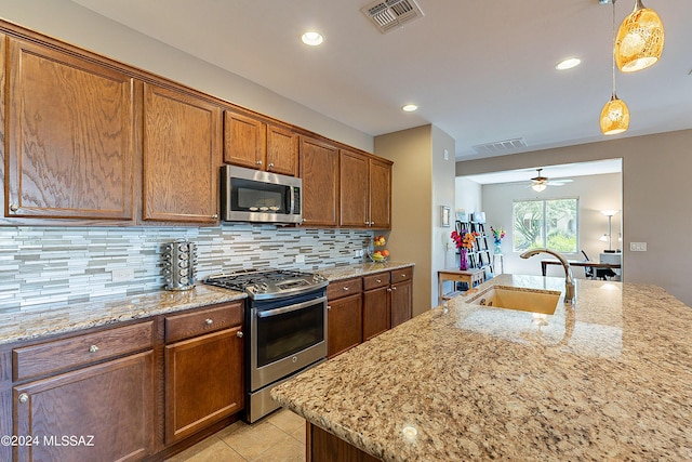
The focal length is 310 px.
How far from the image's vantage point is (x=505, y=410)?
27.9 inches

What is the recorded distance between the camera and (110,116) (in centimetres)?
180

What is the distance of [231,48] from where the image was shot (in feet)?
7.68

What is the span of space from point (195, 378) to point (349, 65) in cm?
256

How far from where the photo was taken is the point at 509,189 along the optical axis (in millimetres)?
8328

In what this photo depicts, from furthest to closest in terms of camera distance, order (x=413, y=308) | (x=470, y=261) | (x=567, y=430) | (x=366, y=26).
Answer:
(x=470, y=261) > (x=413, y=308) > (x=366, y=26) > (x=567, y=430)

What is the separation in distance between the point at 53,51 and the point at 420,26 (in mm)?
2127

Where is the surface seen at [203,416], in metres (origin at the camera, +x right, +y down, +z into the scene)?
(-0.88, 1.15, 1.92)

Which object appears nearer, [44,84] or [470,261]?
[44,84]

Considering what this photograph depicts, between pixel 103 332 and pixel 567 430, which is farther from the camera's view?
pixel 103 332

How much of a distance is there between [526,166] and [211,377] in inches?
211

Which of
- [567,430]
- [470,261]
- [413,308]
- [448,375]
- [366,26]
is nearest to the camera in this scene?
[567,430]

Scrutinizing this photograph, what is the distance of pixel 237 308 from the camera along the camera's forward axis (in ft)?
6.86

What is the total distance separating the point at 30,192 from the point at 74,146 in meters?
0.31

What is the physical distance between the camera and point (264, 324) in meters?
2.18

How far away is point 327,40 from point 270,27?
15.7 inches

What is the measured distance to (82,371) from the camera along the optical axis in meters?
1.47

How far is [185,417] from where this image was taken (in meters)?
1.84

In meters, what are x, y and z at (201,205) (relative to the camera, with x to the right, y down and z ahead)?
(-1.04, -0.19, 2.23)

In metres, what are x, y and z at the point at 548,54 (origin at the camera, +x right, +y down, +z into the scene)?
(1.58, -1.37, 2.41)

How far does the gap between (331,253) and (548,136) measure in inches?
141

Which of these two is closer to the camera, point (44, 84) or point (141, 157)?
point (44, 84)

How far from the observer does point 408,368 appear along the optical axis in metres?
0.92
